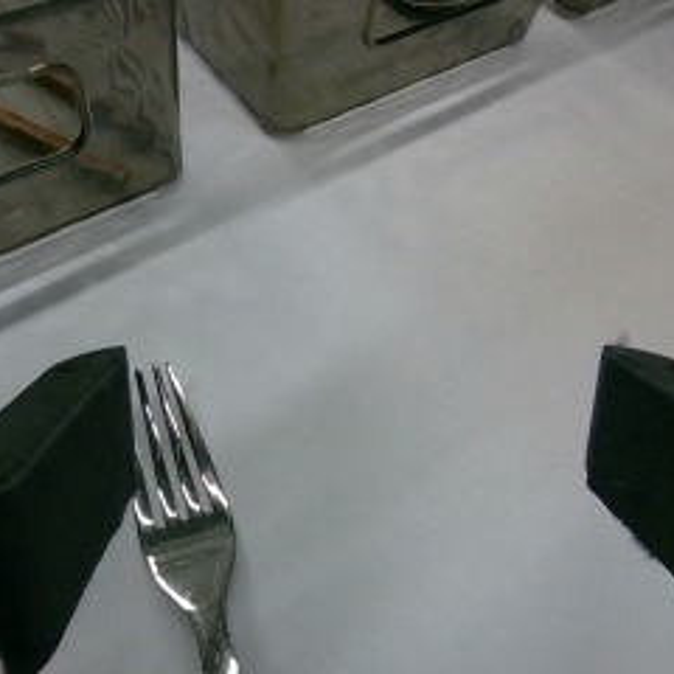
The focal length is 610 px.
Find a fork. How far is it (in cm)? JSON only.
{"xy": [181, 529], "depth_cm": 15.8}
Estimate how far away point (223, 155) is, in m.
0.23
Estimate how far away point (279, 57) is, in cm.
20.7
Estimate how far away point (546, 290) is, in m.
0.22
